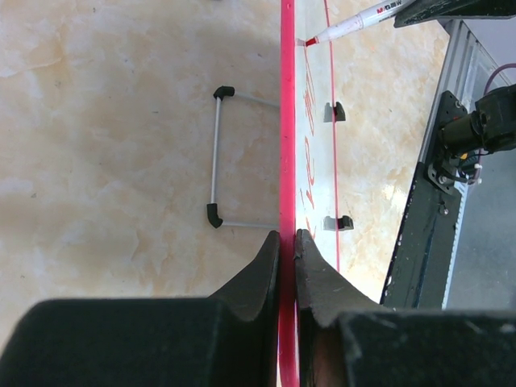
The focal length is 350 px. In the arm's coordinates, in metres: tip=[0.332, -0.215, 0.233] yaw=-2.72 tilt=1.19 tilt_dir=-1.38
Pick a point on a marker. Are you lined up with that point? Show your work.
Marker: at (360, 23)
Going straight down, the gripper lands at: (173, 265)
Offset right in the picture ≈ 0.049 m
Offset up in the picture ≈ 0.131 m
Picture right, in the arm's axes = (cos(yaw), sin(yaw)) = (cos(-2.72), sin(-2.72)) = (-0.912, -0.409)
Picture up, in the arm's axes = (-sin(yaw), cos(yaw)) = (0.409, -0.912)
Move = offset right · picture right + offset up · picture up = 0.049 · (-0.912, -0.409) + 0.131 · (0.409, -0.912) = (0.009, -0.140) m
Goal = tip + move = (0.332, -0.215) + (0.009, -0.140) = (0.341, -0.355) m
Distance to move = √(0.009² + (-0.140)²) = 0.140 m
Lined up (within 0.02 m)? 0.140 ≥ 0.02, so no
